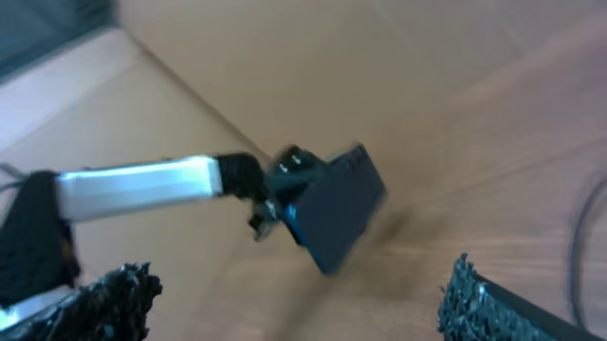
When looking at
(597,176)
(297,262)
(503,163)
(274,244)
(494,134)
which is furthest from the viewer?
(274,244)

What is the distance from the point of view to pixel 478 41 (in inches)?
21.53

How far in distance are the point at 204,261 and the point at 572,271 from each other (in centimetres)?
95.1

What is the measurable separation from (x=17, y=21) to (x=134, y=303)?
209.0cm

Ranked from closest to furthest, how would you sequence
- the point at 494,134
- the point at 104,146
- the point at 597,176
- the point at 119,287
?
the point at 119,287 < the point at 597,176 < the point at 494,134 < the point at 104,146

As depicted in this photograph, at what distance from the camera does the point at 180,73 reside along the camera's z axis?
1.01 meters

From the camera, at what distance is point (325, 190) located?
12.04 inches

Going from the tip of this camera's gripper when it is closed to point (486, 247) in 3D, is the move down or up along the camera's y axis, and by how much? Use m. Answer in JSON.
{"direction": "down", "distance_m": 0.052}

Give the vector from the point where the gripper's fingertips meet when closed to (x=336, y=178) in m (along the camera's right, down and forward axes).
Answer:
(0.037, -0.025, 0.228)

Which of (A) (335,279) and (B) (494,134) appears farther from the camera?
(A) (335,279)

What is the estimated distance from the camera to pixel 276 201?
0.37 meters

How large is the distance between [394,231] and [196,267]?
738 mm

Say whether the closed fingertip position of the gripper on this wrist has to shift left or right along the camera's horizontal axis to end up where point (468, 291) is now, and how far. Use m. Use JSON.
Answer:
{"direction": "right", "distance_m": 0.046}

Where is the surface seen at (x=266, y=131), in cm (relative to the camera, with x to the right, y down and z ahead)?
(-11.2, -12.6, 102.5)

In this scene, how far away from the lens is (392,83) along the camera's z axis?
2.254 ft

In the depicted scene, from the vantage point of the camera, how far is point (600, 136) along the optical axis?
321 millimetres

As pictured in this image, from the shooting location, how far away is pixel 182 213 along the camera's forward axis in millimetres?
1009

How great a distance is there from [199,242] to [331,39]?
747mm

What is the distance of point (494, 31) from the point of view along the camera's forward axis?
0.53 m

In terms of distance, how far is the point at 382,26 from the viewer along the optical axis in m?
0.61

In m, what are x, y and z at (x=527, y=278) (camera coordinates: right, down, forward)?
(0.211, 0.102, 0.283)

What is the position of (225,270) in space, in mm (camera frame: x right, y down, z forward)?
(-238, 320, 971)

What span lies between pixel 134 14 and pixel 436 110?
35.26 inches

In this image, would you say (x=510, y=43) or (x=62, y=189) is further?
(x=510, y=43)

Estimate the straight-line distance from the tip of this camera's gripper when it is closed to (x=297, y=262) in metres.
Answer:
0.57

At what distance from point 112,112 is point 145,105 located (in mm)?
102
